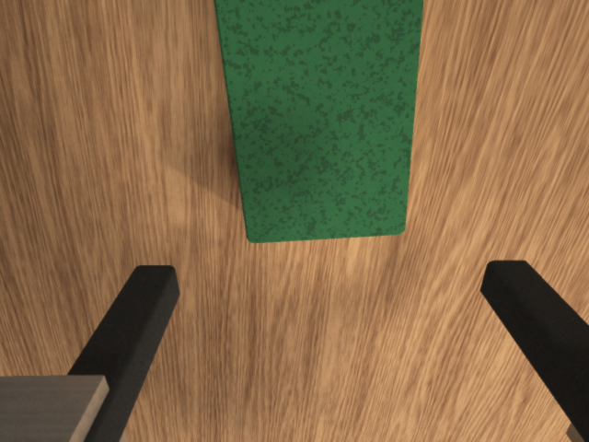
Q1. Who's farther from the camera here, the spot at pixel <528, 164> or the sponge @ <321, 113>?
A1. spot at pixel <528, 164>

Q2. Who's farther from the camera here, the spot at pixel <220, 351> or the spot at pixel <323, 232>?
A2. spot at pixel <220, 351>

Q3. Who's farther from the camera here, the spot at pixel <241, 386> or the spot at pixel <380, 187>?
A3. spot at pixel <241, 386>

